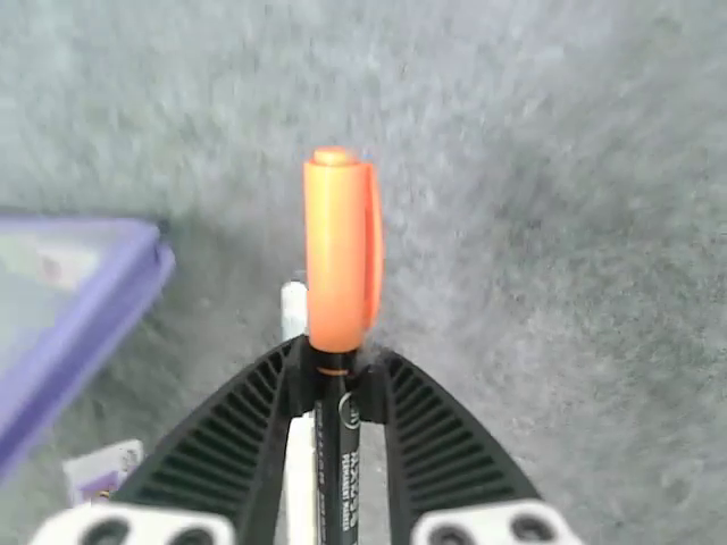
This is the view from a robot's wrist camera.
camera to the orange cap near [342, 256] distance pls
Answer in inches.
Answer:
I'd estimate 4.8 in.
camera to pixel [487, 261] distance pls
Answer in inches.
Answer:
I'd estimate 9.8 in.
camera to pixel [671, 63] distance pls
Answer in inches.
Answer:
I'd estimate 9.7 in.
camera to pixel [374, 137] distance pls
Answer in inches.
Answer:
I'd estimate 9.8 in.
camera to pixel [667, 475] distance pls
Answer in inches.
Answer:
I'd estimate 9.7 in.
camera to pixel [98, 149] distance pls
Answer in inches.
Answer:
I'd estimate 9.8 in.
